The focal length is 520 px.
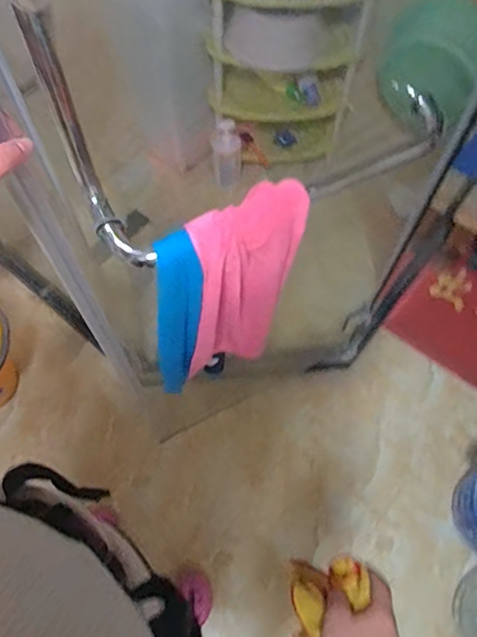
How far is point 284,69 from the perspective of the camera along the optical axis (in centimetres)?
151.4

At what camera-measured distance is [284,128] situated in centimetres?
177.2

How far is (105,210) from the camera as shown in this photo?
1.790 feet

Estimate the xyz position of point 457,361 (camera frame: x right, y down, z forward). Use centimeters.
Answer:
(68.8, 13.4, 166.1)

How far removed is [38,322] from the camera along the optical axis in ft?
5.308

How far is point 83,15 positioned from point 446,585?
6.046ft

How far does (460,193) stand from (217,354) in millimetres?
948

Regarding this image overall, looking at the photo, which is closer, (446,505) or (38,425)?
(446,505)

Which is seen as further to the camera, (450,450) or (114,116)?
(114,116)

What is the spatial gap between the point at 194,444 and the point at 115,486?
23.5cm

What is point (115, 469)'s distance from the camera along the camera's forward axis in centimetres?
142.8

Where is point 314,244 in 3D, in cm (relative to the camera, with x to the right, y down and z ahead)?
(24.6, -24.4, 168.9)

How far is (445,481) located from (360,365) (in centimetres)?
38.1

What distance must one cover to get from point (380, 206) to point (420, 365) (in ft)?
1.620

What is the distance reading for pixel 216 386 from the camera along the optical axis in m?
1.526

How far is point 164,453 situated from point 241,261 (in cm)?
95.0

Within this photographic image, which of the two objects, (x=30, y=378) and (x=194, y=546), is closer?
(x=194, y=546)

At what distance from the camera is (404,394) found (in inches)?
59.91

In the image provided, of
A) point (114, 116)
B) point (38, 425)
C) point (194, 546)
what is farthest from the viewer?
point (114, 116)

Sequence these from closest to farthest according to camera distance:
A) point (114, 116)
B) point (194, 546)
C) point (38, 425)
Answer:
point (194, 546) → point (38, 425) → point (114, 116)

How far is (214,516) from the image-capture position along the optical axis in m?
1.406

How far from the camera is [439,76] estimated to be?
137.6cm

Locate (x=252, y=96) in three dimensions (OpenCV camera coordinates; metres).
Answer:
(0.043, -0.714, 1.628)
